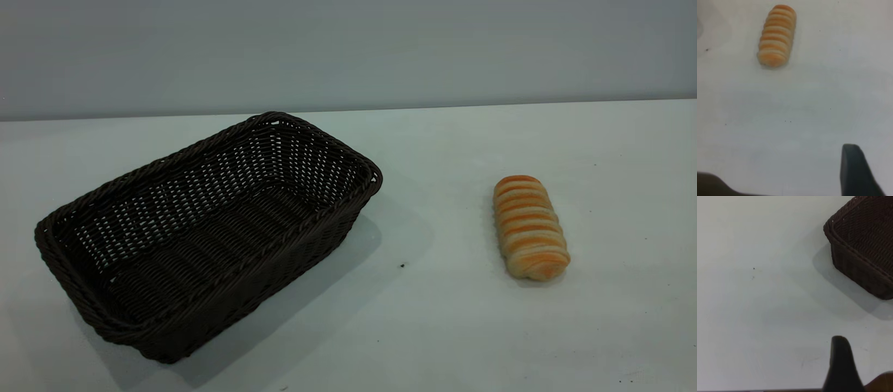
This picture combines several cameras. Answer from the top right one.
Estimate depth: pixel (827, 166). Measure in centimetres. Around 40.8 cm.
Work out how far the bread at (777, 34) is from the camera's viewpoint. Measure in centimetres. That's 47.7 cm.
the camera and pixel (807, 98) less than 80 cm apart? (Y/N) Y
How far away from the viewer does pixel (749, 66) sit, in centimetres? Somewhere near 49.3 cm.
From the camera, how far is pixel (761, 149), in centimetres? Approximately 41.7 cm.
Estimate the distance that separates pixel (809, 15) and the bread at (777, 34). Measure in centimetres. Best guess: 12.0 cm.
